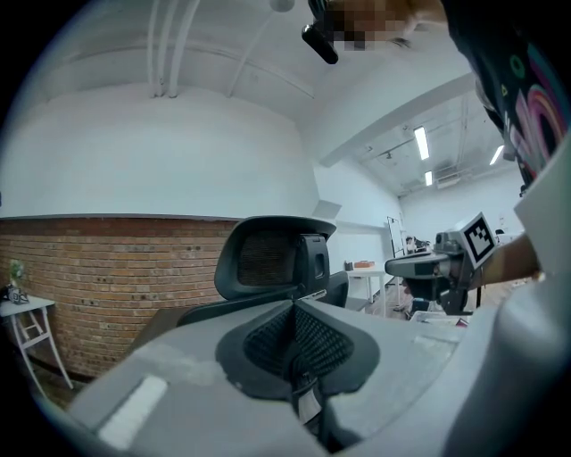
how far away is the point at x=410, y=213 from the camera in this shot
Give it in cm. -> Maybe 415.4 centimetres.
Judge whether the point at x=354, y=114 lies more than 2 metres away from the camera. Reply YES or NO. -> NO.
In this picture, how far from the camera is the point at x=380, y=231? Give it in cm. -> About 307.5 centimetres from the camera.
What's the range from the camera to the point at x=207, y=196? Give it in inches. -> About 37.8 inches.
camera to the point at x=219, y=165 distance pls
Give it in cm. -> Its depth is about 104.6 centimetres.
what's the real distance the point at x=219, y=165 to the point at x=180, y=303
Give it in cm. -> roughly 119.0 centimetres
